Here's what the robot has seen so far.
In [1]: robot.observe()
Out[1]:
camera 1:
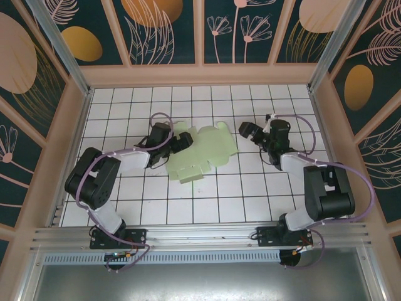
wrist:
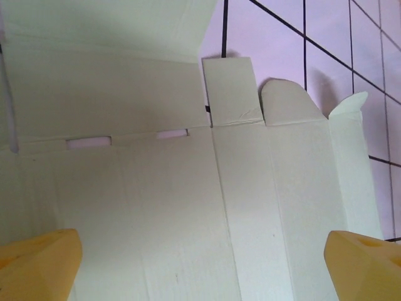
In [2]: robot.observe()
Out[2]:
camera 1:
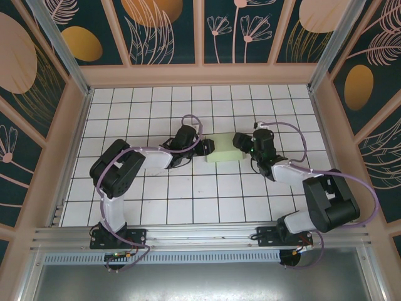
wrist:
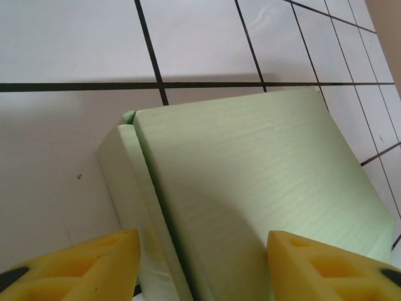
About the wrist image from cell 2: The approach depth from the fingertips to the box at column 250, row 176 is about 1 inch.
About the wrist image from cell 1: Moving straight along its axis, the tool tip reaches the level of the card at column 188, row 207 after 2 inches.
